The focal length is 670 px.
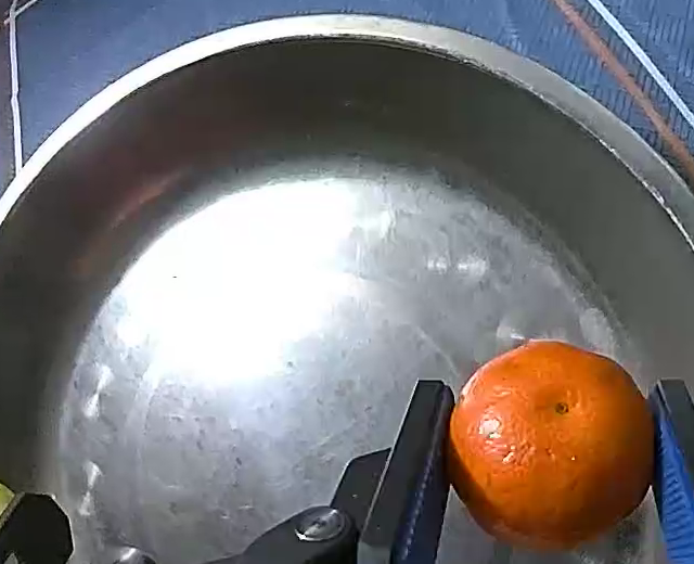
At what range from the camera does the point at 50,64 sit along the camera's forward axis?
0.234 m

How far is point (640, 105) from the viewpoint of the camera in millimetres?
162

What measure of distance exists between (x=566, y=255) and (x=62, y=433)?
6.26 inches

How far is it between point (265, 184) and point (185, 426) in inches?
2.80

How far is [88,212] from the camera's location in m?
0.190

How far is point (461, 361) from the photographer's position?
0.162 m

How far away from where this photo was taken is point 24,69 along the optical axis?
0.785 ft

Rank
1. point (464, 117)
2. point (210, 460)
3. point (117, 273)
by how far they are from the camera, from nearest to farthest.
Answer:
1. point (464, 117)
2. point (210, 460)
3. point (117, 273)

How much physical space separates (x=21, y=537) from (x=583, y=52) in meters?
0.189

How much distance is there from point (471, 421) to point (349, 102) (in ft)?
0.323

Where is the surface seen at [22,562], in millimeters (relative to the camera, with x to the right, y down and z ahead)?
(-72, 58, 120)

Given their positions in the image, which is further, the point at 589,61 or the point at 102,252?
the point at 102,252

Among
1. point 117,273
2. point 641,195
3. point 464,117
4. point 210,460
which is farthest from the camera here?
point 117,273

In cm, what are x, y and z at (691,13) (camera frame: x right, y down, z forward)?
(9.8, -7.9, 16.4)

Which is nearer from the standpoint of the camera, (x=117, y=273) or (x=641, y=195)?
(x=641, y=195)

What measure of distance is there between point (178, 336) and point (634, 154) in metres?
0.132

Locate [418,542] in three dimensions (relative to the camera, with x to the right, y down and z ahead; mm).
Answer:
(8, 35, 84)

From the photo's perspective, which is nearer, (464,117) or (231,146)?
(464,117)

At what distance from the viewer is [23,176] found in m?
0.182

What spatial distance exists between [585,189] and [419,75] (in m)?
0.049

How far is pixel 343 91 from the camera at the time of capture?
169 mm

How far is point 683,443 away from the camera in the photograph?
3.41 inches

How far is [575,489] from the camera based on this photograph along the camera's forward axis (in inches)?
3.62
